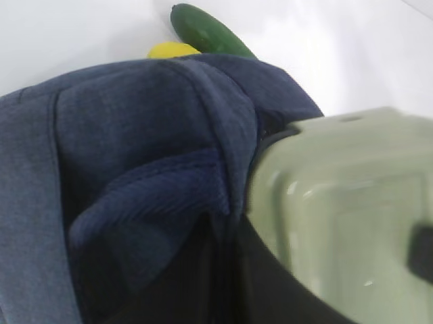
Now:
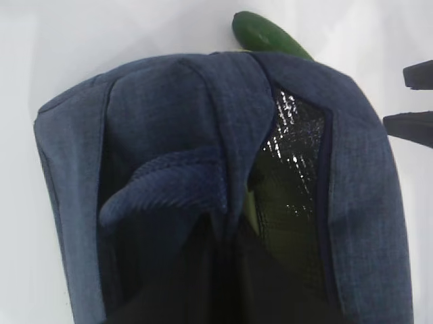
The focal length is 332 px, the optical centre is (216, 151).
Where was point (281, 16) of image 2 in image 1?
[225, 12]
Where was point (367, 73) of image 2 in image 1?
[315, 77]
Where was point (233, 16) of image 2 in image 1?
[171, 8]
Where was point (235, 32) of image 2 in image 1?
[173, 24]
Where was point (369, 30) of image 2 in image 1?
[318, 34]
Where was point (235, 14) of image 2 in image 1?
[174, 6]
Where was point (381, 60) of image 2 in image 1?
[331, 65]
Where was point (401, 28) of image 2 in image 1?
[352, 34]
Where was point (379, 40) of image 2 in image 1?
[328, 45]
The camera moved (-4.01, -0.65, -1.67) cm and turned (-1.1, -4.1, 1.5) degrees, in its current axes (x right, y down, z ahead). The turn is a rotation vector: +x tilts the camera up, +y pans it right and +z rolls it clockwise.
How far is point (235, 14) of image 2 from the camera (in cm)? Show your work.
In image 1: (174, 6)
Lens distortion: small
With the camera's turn undone = (174, 6) rotated by (1.1, 4.1, -1.5) degrees = (194, 0)
Disparity in x = 194 − 235 = -41 px
Pixels from centre = 194 − 216 = -22 px
Depth = (focal length × move right − pixels from centre × move ahead) / disparity = (332 × (-4.01) − (-22) × (-1.67)) / (-41) = (-1331.32 − 36.74) / (-41) = -1368.06 / (-41) = 33.4 cm
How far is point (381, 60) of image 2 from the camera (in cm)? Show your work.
In image 1: (331, 65)
Lens distortion: small
With the camera's turn undone = (331, 65) rotated by (1.1, 4.1, -1.5) degrees = (357, 52)
Disparity in x = 357 − 381 = -24 px
Pixels from centre = 357 − 216 = 141 px
Depth = (focal length × move right − pixels from centre × move ahead) / disparity = (332 × (-4.01) − 141 × (-1.67)) / (-24) = (-1331.32 − (-235.47)) / (-24) = -1095.85 / (-24) = 45.7 cm
